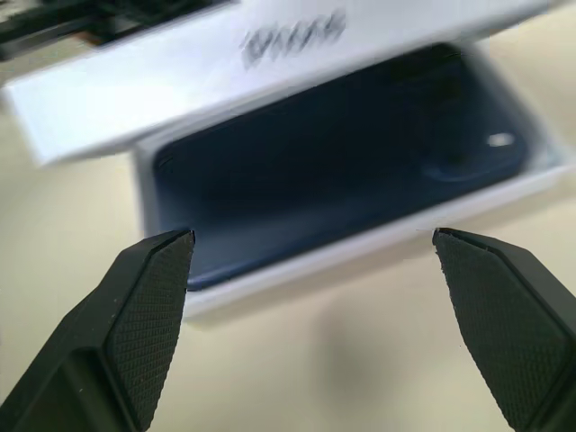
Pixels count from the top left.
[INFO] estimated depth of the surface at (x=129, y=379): 6.1 cm
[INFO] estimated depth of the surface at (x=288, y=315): 14.4 cm
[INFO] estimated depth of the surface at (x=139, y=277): 6.8 cm
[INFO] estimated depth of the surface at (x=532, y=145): 14.6 cm
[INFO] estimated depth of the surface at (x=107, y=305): 6.2 cm
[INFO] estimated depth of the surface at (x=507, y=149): 14.2 cm
